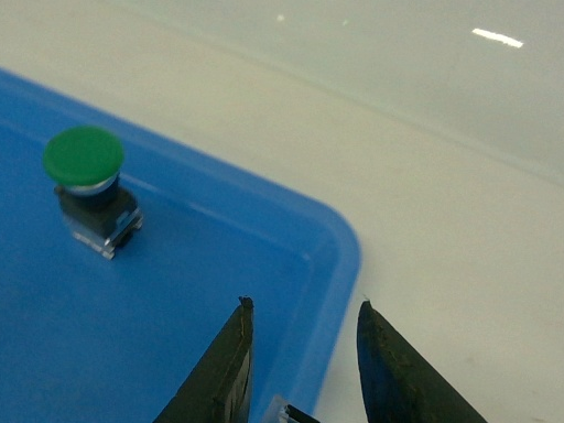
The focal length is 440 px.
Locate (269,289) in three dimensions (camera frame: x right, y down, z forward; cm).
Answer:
(-0.8, 4.8, 27.4)

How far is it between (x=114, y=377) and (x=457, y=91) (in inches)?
13.51

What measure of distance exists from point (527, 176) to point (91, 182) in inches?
13.43

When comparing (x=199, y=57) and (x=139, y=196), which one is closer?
(x=139, y=196)

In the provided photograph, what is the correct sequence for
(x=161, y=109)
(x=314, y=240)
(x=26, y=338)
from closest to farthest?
(x=26, y=338) → (x=314, y=240) → (x=161, y=109)

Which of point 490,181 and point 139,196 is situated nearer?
point 139,196

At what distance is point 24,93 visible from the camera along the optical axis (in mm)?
296

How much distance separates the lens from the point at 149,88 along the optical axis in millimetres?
362

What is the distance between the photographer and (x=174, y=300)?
257mm

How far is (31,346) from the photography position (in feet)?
0.753

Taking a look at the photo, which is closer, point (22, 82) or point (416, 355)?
point (416, 355)

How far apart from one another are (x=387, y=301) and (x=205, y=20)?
305 mm

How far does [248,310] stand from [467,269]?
0.256 m

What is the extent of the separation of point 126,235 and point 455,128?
296mm

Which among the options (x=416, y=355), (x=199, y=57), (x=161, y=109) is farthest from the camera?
(x=199, y=57)

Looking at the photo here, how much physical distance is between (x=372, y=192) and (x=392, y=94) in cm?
11.5

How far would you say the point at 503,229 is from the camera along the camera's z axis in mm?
341

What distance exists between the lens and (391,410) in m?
0.080

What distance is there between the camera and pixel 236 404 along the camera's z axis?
0.074 meters

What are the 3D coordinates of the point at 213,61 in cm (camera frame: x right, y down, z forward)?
(-6.2, -13.4, 39.9)

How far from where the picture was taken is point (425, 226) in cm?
32.9

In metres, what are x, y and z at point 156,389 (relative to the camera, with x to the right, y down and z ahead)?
(-0.066, 0.094, 0.229)

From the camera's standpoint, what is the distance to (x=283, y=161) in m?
0.339
